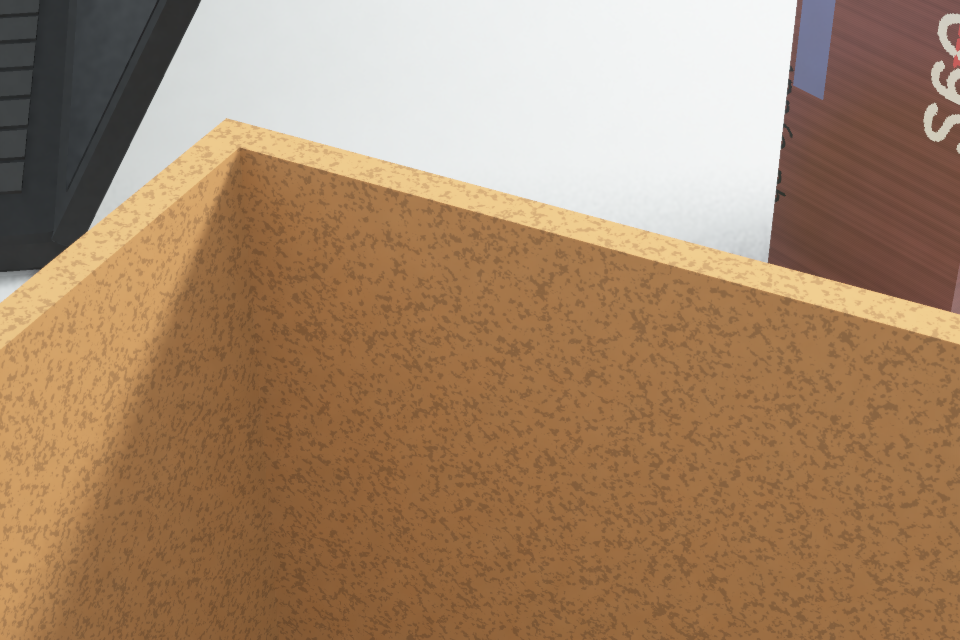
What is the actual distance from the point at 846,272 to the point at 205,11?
30.1cm

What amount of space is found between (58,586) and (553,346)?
0.238ft

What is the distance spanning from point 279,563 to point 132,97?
0.233 meters

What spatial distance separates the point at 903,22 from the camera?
40.8cm

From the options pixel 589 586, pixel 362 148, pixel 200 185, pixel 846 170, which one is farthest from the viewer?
pixel 362 148

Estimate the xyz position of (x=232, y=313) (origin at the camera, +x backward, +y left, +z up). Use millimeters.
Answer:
(-273, 35, 1)

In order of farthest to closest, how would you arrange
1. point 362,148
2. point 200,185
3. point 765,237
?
point 362,148
point 765,237
point 200,185

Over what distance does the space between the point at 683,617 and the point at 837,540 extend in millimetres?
31

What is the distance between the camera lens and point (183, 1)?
496mm

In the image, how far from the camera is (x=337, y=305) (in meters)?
0.270

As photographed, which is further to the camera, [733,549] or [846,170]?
[846,170]

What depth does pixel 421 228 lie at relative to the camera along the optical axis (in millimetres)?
255

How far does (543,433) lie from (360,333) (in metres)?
0.030

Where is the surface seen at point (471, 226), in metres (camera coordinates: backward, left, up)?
(-0.251, 0.001, 0.012)

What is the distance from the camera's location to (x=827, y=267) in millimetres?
456

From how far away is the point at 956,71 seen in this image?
40.2 centimetres

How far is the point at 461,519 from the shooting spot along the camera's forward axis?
0.924 ft

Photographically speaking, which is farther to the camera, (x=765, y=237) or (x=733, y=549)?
(x=765, y=237)

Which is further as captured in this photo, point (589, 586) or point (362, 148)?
point (362, 148)

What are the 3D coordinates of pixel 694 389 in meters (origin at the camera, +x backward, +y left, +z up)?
(-0.248, -0.028, -0.009)

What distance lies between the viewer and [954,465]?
0.773 feet

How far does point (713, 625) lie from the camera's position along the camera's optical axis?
270 mm

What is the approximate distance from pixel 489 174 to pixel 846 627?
33.8 cm
